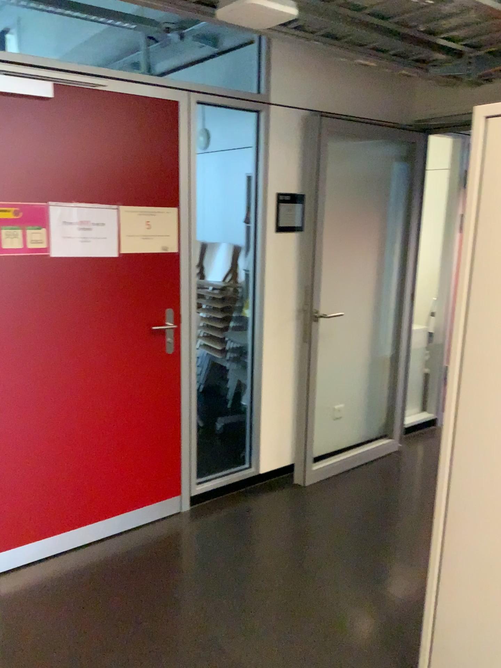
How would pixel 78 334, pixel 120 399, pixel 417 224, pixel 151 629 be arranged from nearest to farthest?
pixel 151 629
pixel 78 334
pixel 120 399
pixel 417 224

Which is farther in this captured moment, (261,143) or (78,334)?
(261,143)

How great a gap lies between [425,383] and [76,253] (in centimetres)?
286

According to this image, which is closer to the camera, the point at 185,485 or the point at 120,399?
the point at 120,399

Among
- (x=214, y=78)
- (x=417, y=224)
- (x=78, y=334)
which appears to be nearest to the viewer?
(x=78, y=334)

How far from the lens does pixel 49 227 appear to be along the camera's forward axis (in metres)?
2.33

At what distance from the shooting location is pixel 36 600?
90.7 inches

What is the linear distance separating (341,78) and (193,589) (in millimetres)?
2720

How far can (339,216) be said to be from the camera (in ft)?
10.8

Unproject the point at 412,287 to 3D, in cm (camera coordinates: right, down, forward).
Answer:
(108, -26, 369)

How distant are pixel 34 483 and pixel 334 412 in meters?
1.83

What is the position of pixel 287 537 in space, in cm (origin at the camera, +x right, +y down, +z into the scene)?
(19, 106, 279)

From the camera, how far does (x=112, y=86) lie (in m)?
2.35

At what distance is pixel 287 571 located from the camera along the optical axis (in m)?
2.53

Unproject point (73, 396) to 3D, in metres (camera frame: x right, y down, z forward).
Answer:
(-0.80, 0.32, 2.53)

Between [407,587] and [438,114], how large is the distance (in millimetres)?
2690

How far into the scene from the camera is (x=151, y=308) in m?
2.68

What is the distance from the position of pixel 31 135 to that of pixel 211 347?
8.09 ft

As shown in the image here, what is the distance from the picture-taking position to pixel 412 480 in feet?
11.3

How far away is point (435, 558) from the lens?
69.0 inches

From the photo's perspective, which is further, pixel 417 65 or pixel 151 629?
pixel 417 65

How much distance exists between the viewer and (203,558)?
8.55ft

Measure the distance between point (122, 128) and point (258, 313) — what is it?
1.17m
